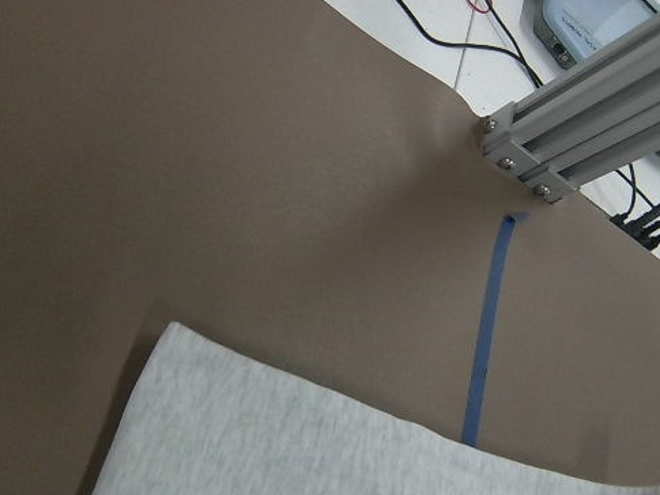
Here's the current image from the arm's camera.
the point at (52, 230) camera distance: 24 cm
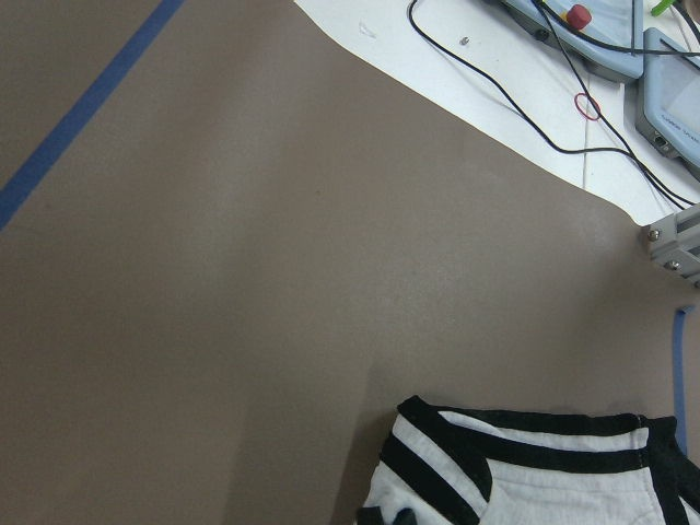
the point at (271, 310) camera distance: 25 cm
